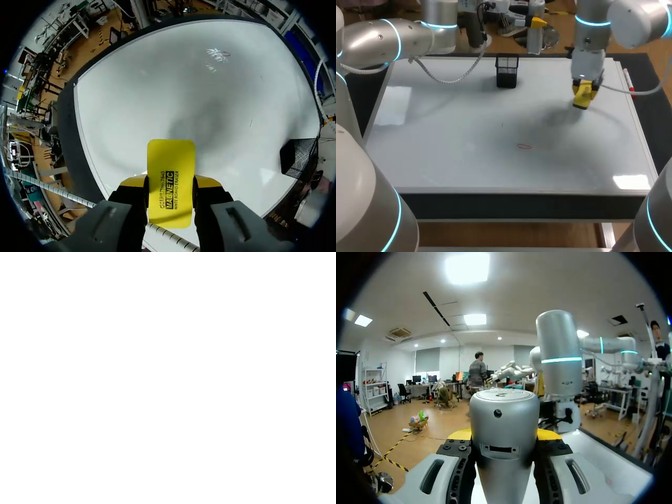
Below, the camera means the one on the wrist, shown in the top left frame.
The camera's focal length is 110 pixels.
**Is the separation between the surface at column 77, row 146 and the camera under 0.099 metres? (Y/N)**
N

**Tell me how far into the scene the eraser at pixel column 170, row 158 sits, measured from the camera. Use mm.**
roughly 100 millimetres

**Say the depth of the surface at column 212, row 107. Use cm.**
roughly 18.1 centimetres

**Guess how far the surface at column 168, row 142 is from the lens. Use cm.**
roughly 10.4 centimetres

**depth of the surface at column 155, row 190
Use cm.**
roughly 9.1 centimetres

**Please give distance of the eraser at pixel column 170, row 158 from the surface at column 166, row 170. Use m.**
roughly 0.012 metres

